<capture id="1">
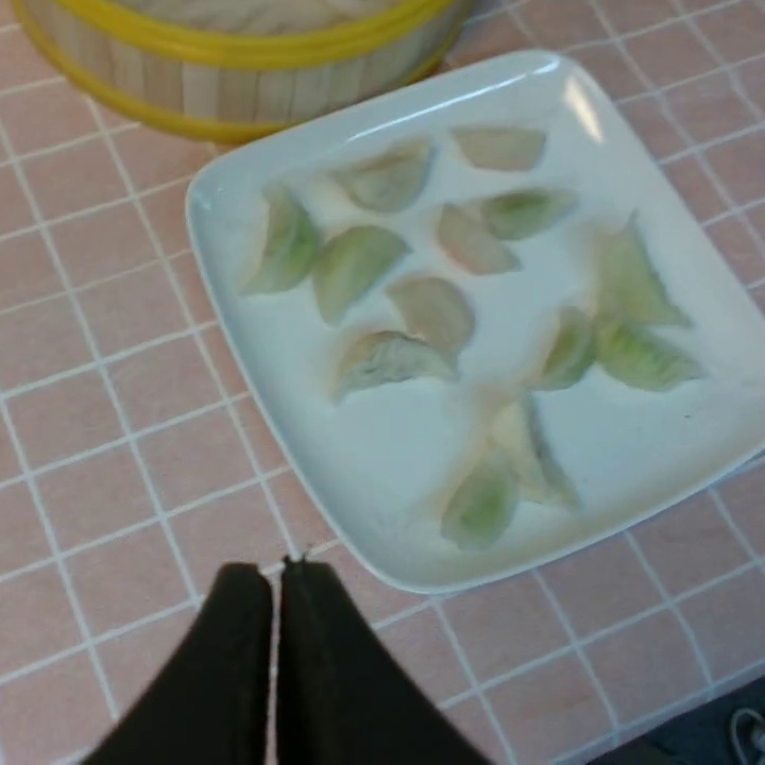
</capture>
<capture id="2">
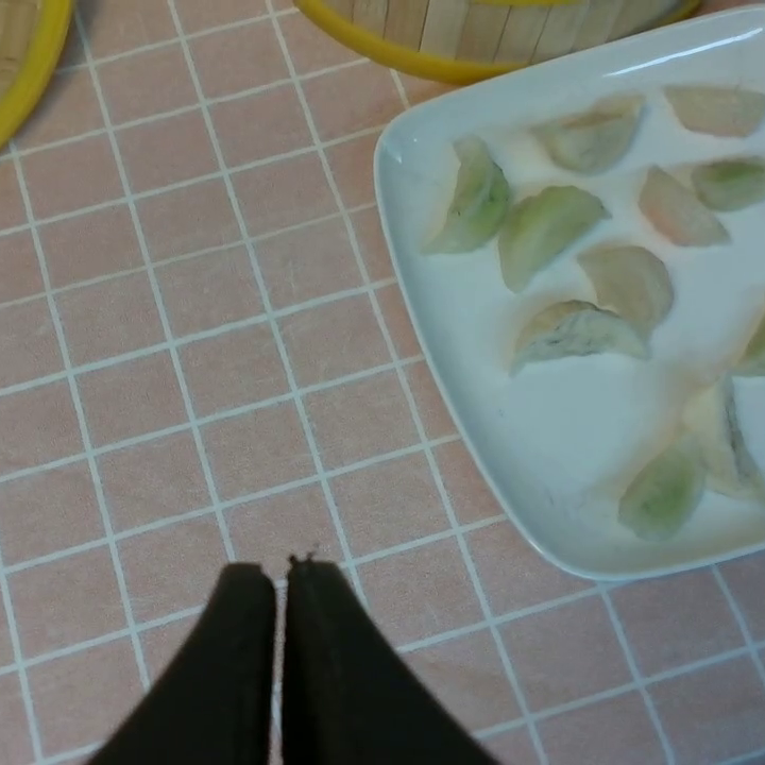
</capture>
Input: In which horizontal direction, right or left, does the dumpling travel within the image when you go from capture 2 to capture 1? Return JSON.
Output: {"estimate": "left"}
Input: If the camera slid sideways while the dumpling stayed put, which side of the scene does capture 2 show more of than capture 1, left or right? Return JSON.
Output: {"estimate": "left"}
